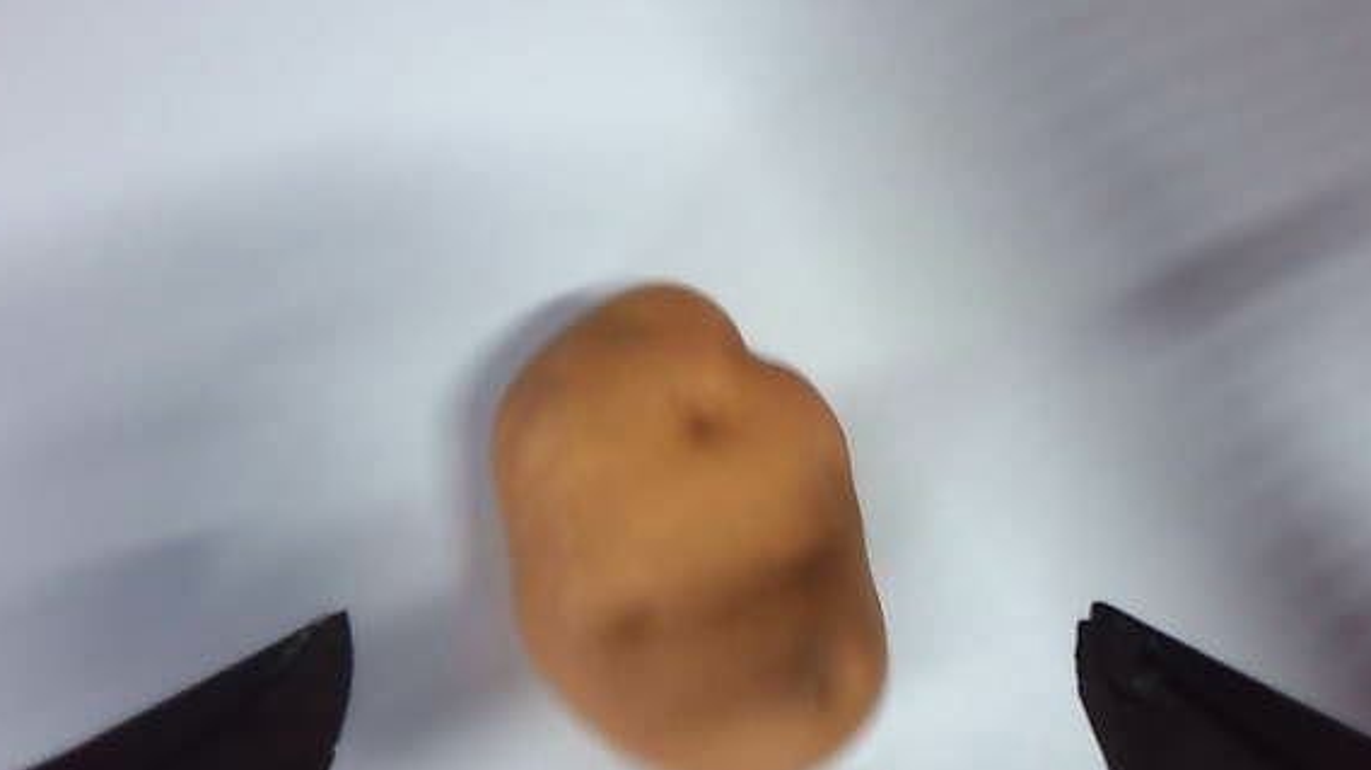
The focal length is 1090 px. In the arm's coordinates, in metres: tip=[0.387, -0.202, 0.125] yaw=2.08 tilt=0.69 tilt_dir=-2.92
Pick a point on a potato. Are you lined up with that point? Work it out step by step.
Potato: pixel (686, 532)
Going straight down, the gripper lands at: (655, 674)
Offset right in the picture: about 0.005 m
Offset up in the picture: about 0.023 m
Picture right, in the arm's axes = (cos(yaw), sin(yaw)) = (cos(2.08), sin(2.08)) = (-0.487, 0.873)
Picture up, in the arm's axes = (-sin(yaw), cos(yaw)) = (-0.873, -0.487)
Move = offset right * picture right + offset up * picture up = 0.005 * (-0.487, 0.873) + 0.023 * (-0.873, -0.487) = (-0.023, -0.007) m
Target = tip + move = (0.387, -0.202) + (-0.023, -0.007) = (0.364, -0.209) m
Length of the move = sqrt((-0.023)^2 + (-0.007)^2) = 0.024 m
Lined up (within 0.02 m)? 0.024 >= 0.02, so no
